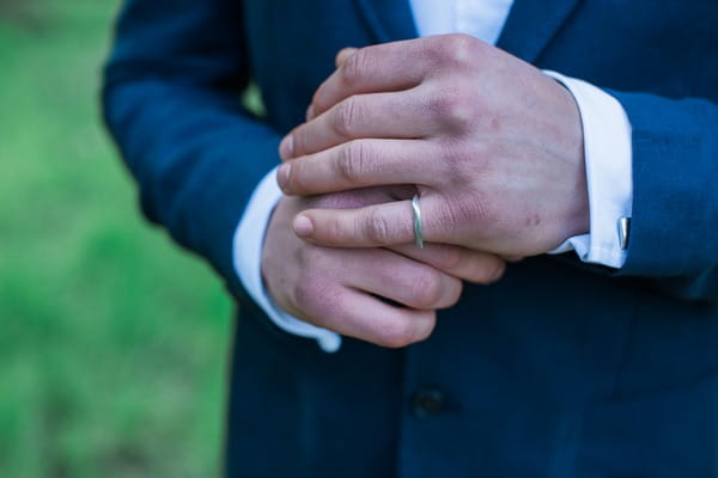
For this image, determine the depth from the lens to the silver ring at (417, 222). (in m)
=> roughly 0.480 metres
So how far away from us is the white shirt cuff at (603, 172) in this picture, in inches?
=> roughly 18.7 inches
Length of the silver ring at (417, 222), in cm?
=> roughly 2.3 centimetres
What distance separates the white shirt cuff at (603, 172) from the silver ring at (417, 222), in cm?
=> roughly 8.0 centimetres
